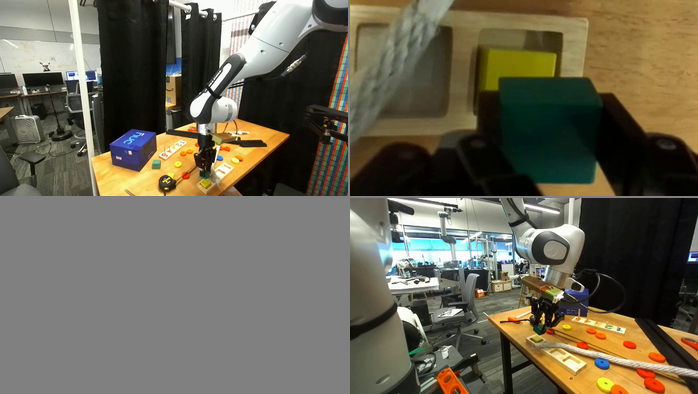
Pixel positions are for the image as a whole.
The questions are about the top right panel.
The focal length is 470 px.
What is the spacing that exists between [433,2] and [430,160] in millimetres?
78

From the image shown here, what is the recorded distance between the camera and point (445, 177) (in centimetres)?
12.0

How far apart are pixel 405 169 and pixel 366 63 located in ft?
0.274

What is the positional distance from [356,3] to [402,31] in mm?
25

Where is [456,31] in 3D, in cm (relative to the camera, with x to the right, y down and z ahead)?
(-2.9, -2.8, 19.6)

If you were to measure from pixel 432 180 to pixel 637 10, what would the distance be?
6.09 inches

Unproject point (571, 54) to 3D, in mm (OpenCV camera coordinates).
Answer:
(21, -20, 216)

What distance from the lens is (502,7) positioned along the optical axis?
20.9 centimetres

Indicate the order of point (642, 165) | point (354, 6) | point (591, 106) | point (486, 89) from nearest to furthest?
point (642, 165), point (591, 106), point (354, 6), point (486, 89)

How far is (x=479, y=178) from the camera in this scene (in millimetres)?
108

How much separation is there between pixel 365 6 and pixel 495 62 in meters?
0.059

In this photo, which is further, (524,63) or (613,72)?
(613,72)

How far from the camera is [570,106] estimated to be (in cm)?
15.5

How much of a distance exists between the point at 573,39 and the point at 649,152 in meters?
0.095

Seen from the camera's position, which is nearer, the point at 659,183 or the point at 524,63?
the point at 659,183

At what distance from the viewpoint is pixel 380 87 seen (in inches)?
7.04

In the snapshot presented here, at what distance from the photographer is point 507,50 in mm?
203

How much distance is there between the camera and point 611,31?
9.14 inches

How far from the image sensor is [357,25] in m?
0.179

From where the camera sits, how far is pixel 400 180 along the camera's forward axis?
0.353ft

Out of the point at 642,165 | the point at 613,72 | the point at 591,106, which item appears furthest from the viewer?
the point at 613,72

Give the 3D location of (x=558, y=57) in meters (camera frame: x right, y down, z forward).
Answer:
(0.015, -0.018, 0.215)
